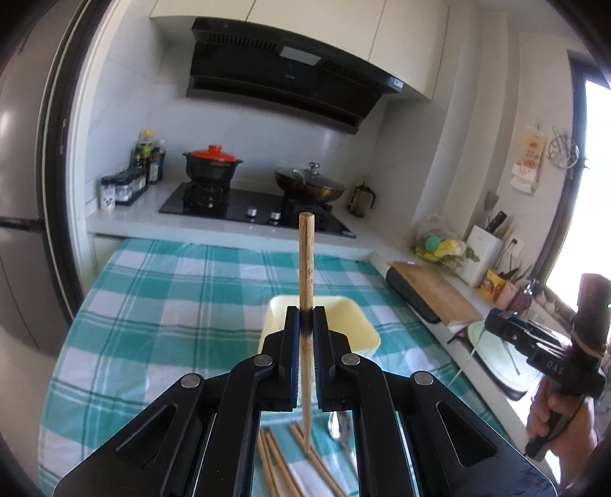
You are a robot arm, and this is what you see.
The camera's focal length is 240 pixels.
(1) Compute the depth of the point at [414, 215] in camera coordinates. Report lengths in centimeters.
Solution: about 97.2 centimetres
(2) Tell me the distance from the camera to the point at [136, 322]. Report lengths in centimeters.
Solution: about 36.2 centimetres
(3) distance camera the point at [128, 173]
Report lengths in centimeters.
Solution: about 66.2 centimetres
(4) Say how far the point at [328, 99] is from the point at [128, 173]. Report lengths in centimeters.
Solution: about 92.9 centimetres
(5) Compare the depth of the point at [328, 99] and the point at [341, 449]. Which is farther?
Solution: the point at [328, 99]
(6) Compute the depth of the point at [166, 357] in camera coordinates. Report lengths in centimeters.
Solution: about 32.6 centimetres
(7) what is distance of the point at [469, 371] to the camera
Report lengths in centimeters.
Solution: about 42.5 centimetres
(8) What's the length of the vector from the point at [341, 449] to the point at [469, 371] in centimeters?
Solution: about 38.8 centimetres
